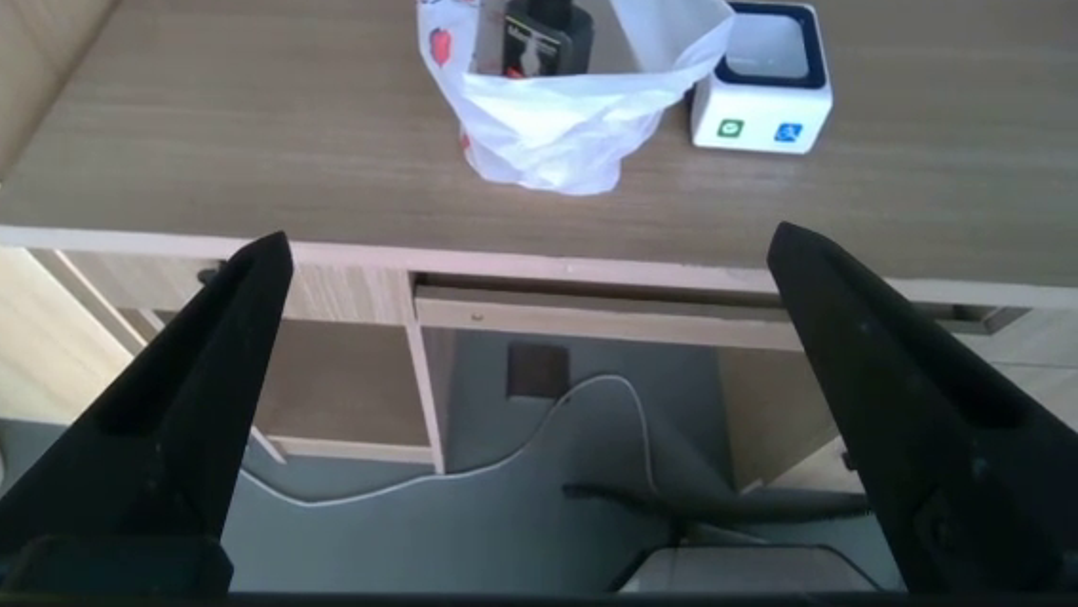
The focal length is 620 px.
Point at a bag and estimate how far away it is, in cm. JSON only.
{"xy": [552, 128], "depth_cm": 38.9}
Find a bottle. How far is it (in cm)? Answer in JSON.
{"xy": [548, 23], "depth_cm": 43.1}
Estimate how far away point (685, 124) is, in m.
0.52
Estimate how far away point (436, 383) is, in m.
0.78
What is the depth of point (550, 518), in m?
0.98
